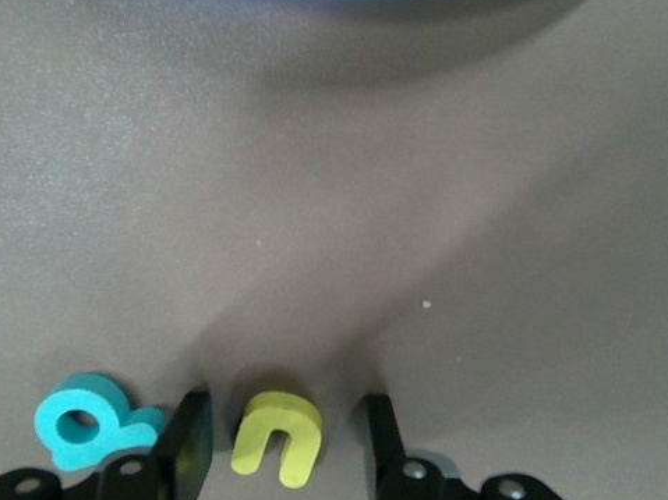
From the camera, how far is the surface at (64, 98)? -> 13.2 cm
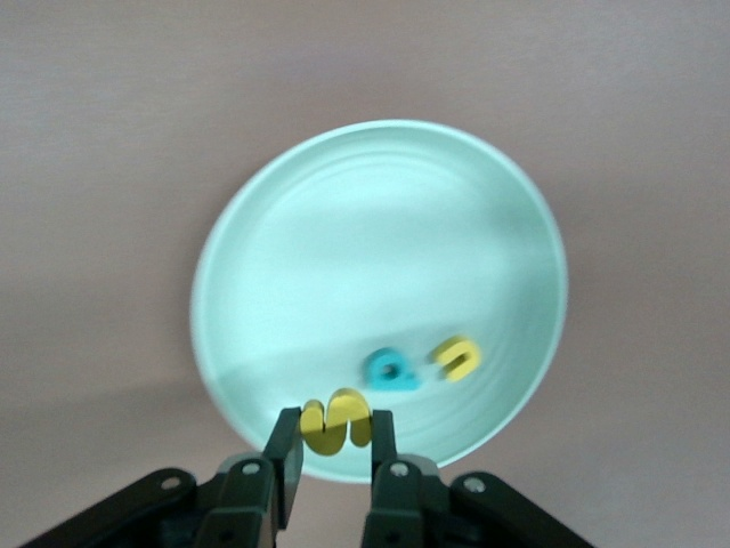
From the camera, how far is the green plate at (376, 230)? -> 24.2 cm
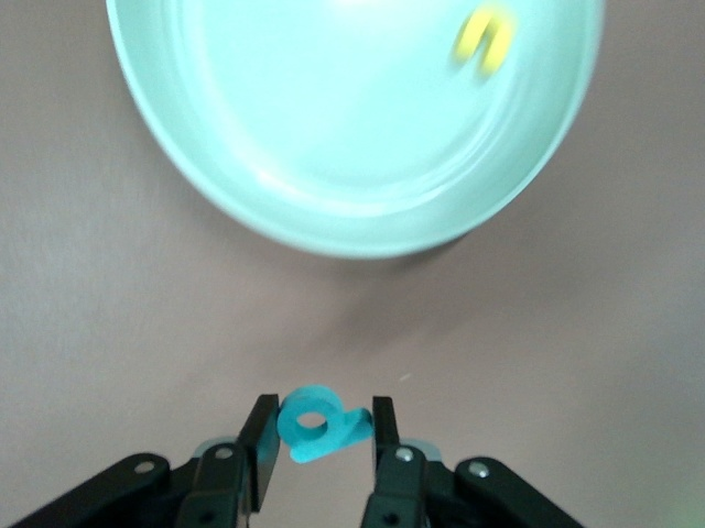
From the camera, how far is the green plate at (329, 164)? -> 19.8 cm
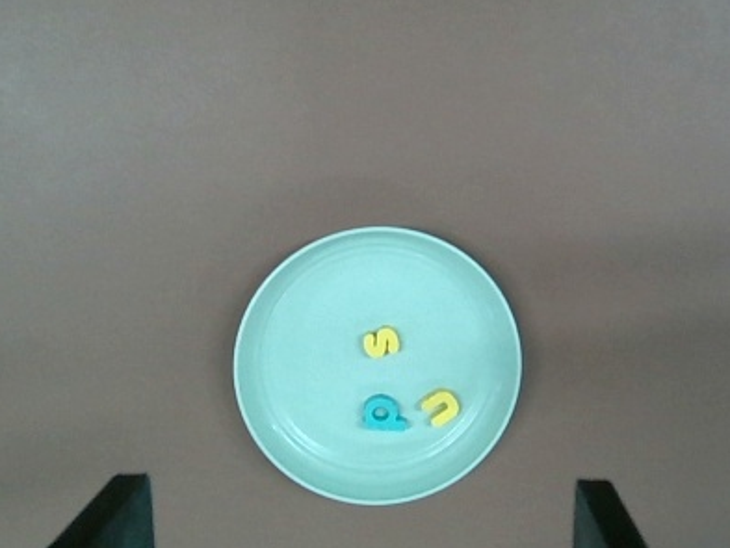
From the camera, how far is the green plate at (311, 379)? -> 52.5 cm
